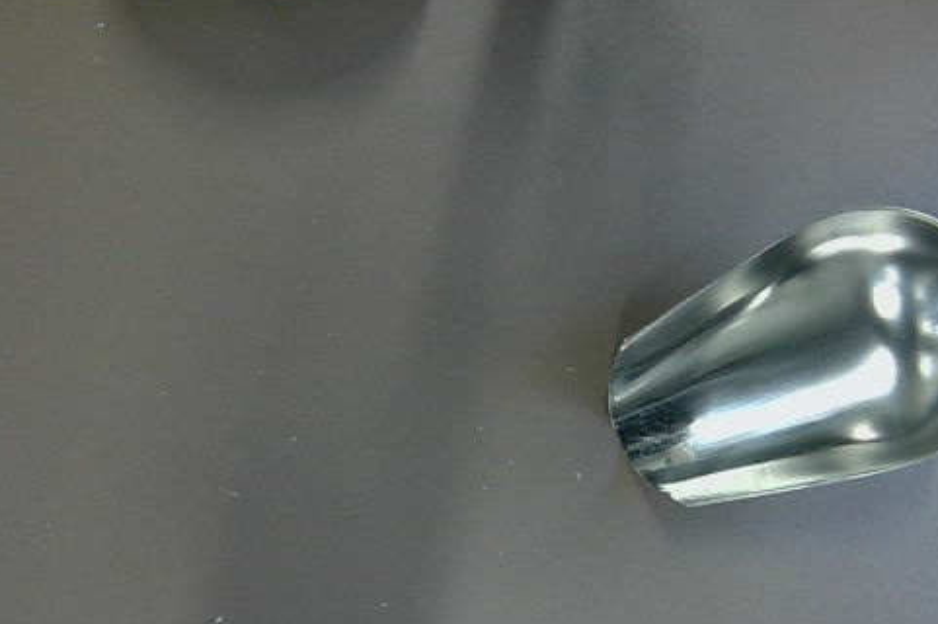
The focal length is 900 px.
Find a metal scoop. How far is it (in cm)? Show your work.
Position in the image: (812, 357)
Endpoints: (871, 212), (919, 459)
Span in pixels = √((919 − 871)² + (459 − 212)²) = 252 px
Real span ≈ 9.2 cm
Depth = focal length × real span / span in pixels = 900 × 9.2 / 252 = 32.9 cm
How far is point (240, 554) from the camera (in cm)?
35.6
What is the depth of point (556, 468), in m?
0.36
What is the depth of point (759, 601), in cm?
36.0
